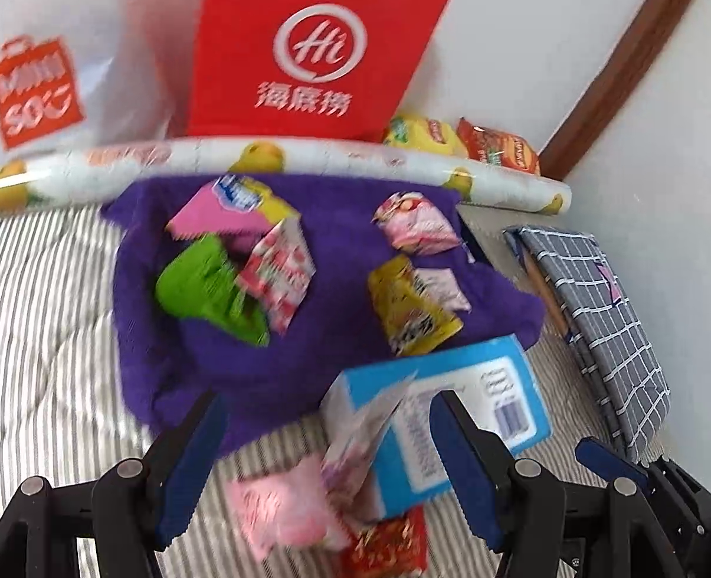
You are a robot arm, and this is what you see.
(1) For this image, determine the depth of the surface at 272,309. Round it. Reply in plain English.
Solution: Along the camera's viewing axis, the surface at 272,309 is 25 centimetres out.
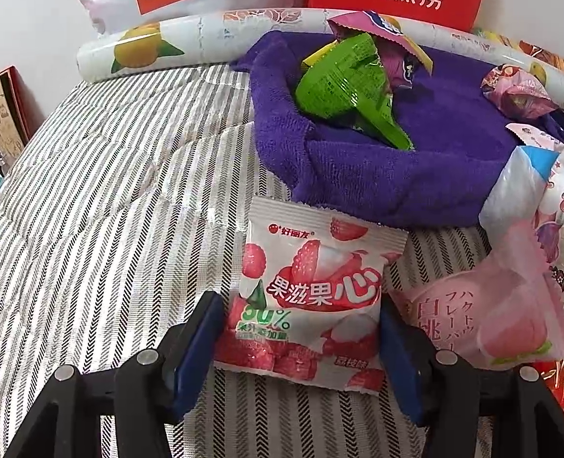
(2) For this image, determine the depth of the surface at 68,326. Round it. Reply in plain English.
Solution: Along the camera's viewing axis, the surface at 68,326 is 11 centimetres out.
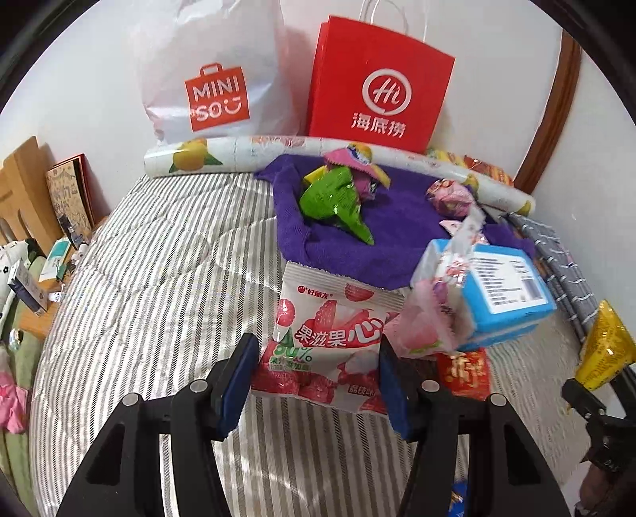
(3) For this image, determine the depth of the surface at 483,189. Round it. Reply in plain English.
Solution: Along the camera's viewing axis, the surface at 483,189 is 39 centimetres out.
